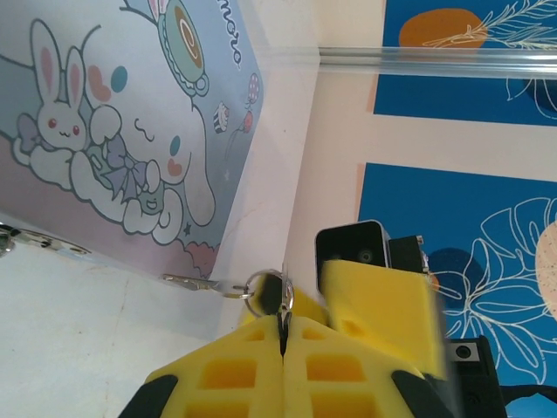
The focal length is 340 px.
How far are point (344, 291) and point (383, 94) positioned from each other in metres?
0.739

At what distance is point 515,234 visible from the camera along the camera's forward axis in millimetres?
630

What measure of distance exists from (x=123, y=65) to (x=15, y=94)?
0.113 feet

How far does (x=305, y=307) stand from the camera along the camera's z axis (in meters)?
0.137

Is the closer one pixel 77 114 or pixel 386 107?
pixel 77 114

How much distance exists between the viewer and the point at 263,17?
1.319 ft

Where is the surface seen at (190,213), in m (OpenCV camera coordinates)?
(-0.038, 0.002, 0.147)

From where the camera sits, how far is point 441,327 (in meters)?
0.109

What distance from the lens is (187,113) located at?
133 millimetres

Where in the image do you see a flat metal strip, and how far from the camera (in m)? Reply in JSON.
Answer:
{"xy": [195, 282], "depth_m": 0.160}

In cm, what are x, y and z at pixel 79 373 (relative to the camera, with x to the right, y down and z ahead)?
(-11.5, 9.5, 19.6)

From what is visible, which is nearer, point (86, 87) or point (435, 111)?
point (86, 87)

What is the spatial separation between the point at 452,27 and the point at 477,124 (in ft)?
0.636

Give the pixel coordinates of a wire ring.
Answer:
(262, 293)

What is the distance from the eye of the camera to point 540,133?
66.0 centimetres

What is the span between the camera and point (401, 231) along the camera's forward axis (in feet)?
2.224

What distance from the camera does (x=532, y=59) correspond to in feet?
2.188

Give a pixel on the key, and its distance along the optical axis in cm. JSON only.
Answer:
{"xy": [285, 301], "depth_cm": 12.0}

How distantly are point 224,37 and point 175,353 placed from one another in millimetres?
263

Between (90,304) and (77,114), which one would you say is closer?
(77,114)
